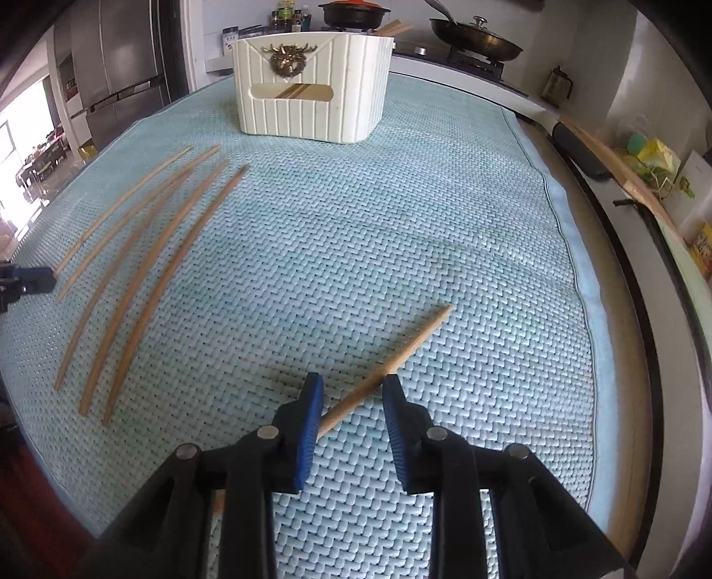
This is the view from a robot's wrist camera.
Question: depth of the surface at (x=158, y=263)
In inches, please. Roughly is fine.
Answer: Around 6 inches

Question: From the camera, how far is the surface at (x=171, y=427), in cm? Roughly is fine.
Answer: Around 11 centimeters

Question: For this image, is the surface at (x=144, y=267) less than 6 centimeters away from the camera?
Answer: No

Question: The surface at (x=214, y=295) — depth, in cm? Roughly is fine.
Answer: Around 15 centimeters

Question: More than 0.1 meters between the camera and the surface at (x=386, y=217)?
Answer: Yes

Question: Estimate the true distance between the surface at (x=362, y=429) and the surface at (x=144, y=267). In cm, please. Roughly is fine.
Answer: Around 18 centimeters

